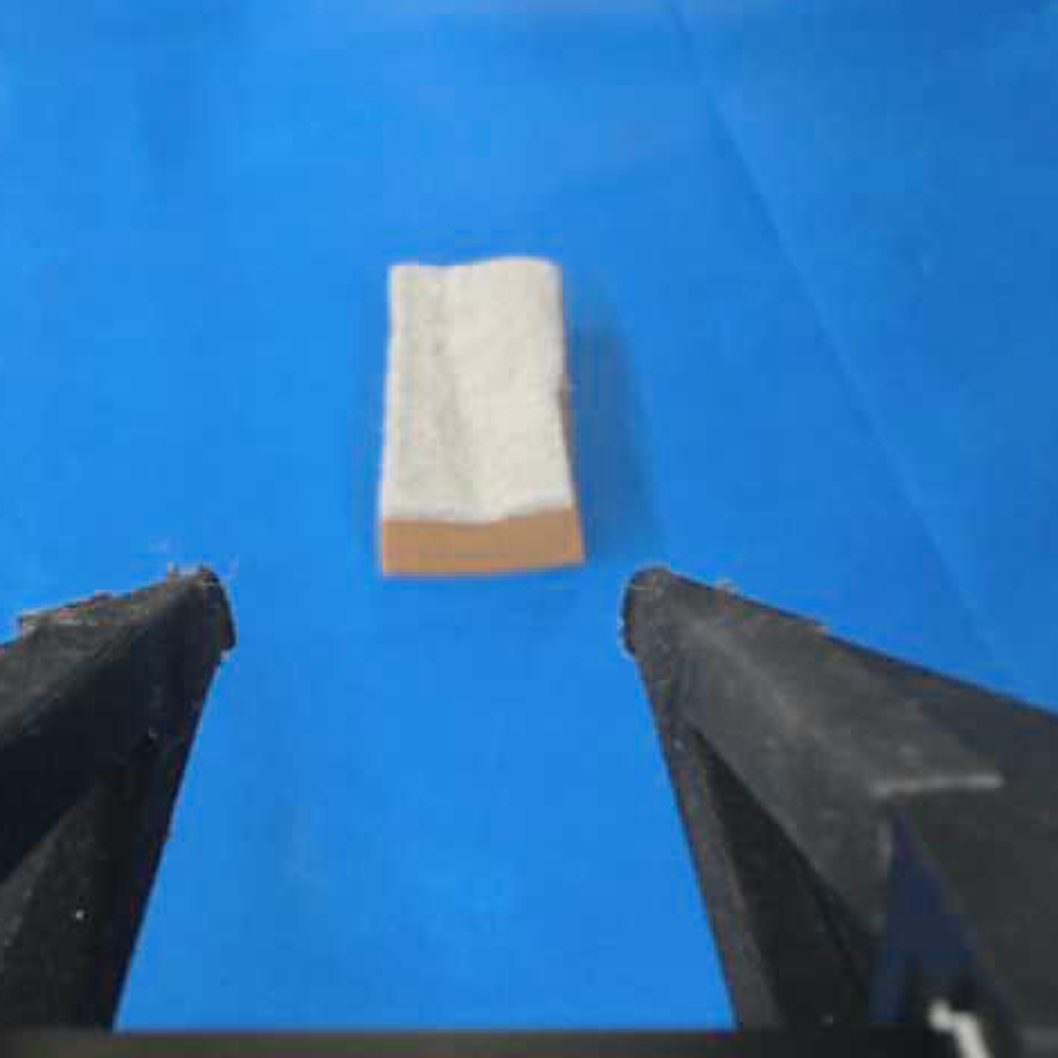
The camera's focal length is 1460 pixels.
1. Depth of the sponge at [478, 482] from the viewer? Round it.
41 centimeters
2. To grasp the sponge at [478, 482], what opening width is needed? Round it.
5 centimeters
